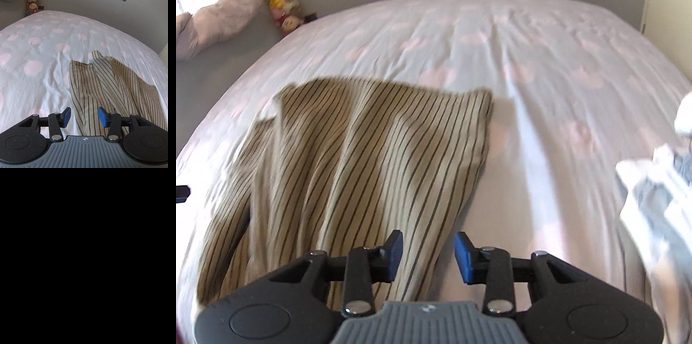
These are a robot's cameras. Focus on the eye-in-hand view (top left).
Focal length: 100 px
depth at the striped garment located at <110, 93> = 28.9 centimeters
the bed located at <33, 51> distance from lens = 31.8 centimeters
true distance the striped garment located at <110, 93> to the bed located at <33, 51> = 32.0 centimeters
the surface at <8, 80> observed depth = 21.6 centimeters
